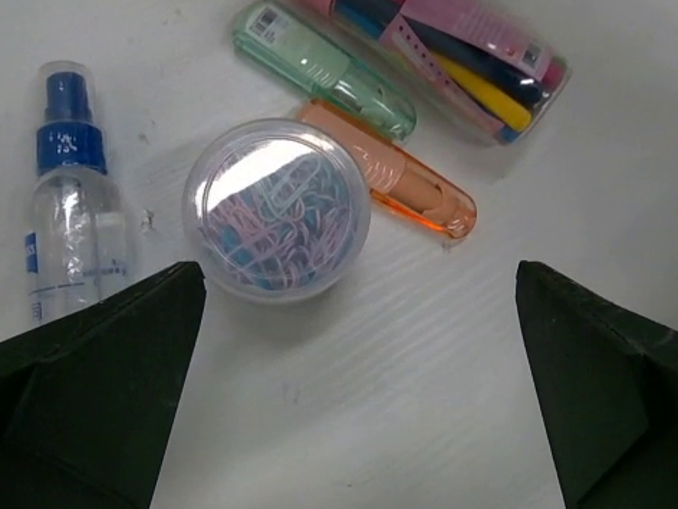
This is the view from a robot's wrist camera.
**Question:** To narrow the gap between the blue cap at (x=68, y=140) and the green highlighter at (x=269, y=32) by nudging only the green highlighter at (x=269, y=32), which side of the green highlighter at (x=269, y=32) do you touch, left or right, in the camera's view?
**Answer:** Right.

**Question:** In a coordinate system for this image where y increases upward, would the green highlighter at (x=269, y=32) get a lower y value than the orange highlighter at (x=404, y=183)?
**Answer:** No.

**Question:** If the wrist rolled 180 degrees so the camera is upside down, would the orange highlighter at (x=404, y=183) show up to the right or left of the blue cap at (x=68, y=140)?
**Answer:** Left.

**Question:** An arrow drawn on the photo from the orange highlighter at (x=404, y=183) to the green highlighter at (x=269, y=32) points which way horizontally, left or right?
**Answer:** Left.

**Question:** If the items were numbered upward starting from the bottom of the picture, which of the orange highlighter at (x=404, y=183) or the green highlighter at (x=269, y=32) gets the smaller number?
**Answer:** The orange highlighter.

